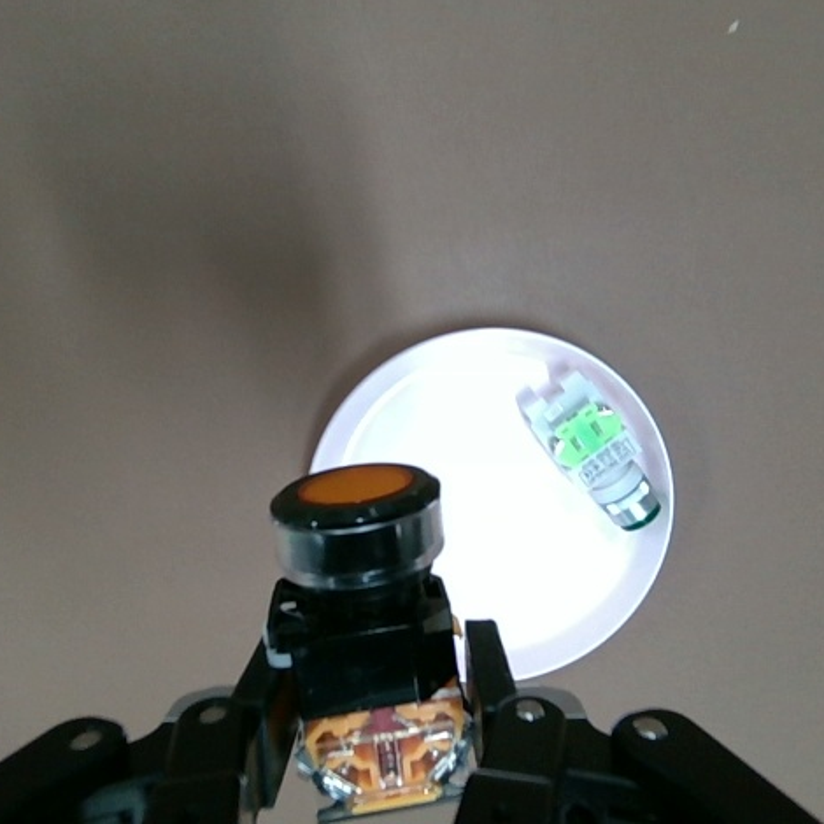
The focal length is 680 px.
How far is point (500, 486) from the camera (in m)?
0.349
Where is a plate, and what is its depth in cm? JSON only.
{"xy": [535, 560], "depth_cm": 35.6}
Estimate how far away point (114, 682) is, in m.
0.360
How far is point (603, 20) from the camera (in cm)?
31.6
